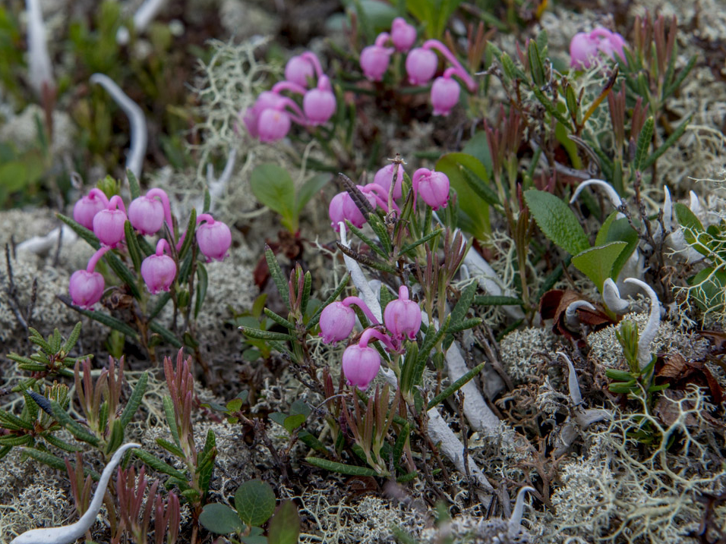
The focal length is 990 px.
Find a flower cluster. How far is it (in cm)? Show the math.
Location: (146, 225)
Edges: (71, 276), (228, 227)
Size in the image = √((228 − 71)² + (276 − 227)²) = 164 px
Actual size ≈ 2.7 cm
Depth = focal length × actual size ÷ size in the image = 990 × 2.7 ÷ 164 = 16.3 cm
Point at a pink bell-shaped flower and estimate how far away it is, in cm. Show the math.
Location: (87, 282)
Edges: (79, 306), (102, 245)
Size in the image = √((102 − 79)² + (306 − 245)²) = 65 px
Actual size ≈ 1.0 cm
Depth = focal length × actual size ÷ size in the image = 990 × 1.0 ÷ 65 = 15.2 cm
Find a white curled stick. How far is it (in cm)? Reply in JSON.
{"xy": [82, 523], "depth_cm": 13.7}
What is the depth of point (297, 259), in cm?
19.2
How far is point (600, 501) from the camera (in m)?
0.14
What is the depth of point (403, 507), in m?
0.14
